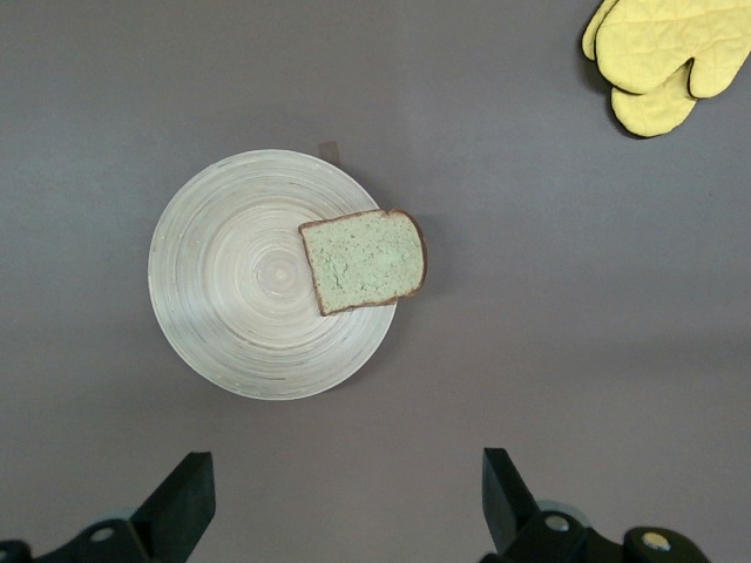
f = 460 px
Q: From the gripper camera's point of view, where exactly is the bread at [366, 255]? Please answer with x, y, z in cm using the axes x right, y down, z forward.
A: [-1.4, -3.6, 52.6]
